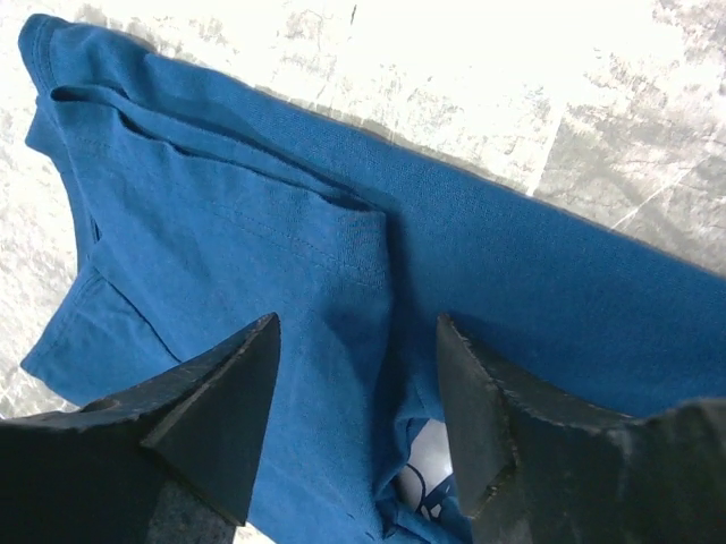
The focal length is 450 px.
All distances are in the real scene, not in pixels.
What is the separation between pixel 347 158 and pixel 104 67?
11.5cm

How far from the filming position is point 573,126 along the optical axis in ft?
0.37

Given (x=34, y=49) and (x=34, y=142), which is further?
(x=34, y=142)

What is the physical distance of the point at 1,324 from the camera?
1.313ft

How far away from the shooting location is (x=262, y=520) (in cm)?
24.3

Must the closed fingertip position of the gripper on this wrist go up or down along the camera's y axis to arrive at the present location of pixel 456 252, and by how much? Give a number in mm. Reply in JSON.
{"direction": "up", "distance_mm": 24}

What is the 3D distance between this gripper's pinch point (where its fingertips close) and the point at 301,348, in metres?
0.02

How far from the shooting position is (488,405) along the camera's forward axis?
8.1 cm

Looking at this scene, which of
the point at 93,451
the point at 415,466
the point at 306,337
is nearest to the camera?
the point at 93,451

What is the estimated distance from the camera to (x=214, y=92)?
165mm

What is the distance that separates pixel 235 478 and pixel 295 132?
0.10 metres

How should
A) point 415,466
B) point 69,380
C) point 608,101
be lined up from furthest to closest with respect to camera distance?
point 69,380 > point 415,466 > point 608,101

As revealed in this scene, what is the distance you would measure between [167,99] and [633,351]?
180mm

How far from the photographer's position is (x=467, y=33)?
12.0 cm

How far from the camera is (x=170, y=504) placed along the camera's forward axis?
71 millimetres

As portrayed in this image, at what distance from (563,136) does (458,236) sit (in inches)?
1.51

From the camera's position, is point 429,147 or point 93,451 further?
point 429,147

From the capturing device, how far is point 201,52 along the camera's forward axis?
17.2 centimetres

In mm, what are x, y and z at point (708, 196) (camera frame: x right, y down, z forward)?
(79, -17, 104)

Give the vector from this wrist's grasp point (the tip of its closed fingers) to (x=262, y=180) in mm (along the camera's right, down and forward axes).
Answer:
(-32, -49, 2)

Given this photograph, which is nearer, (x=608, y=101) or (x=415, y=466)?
(x=608, y=101)

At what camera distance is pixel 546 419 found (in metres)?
0.06

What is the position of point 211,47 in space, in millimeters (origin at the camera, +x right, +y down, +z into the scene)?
(-61, -85, 168)

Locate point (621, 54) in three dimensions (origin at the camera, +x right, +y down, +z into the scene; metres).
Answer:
(0.059, -0.051, 0.104)

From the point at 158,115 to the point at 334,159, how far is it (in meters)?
0.08

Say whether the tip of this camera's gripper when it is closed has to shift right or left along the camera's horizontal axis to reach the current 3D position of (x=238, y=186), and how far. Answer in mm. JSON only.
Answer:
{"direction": "left", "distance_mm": 42}

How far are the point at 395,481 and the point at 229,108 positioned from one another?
0.16 metres
